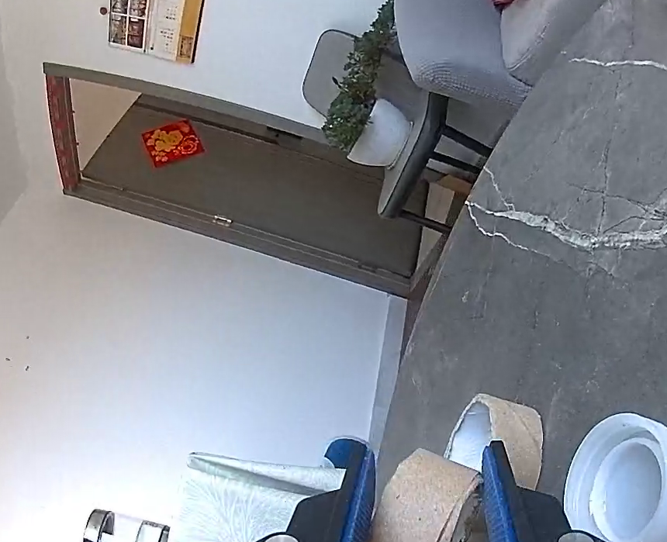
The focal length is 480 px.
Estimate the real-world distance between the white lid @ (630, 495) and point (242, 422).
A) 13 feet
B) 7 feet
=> B)
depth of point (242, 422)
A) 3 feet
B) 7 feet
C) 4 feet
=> B)
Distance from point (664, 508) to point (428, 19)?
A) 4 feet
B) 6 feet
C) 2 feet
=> A)
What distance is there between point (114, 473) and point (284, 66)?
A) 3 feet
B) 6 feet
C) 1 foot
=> B)
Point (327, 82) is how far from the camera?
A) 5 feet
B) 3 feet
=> A)
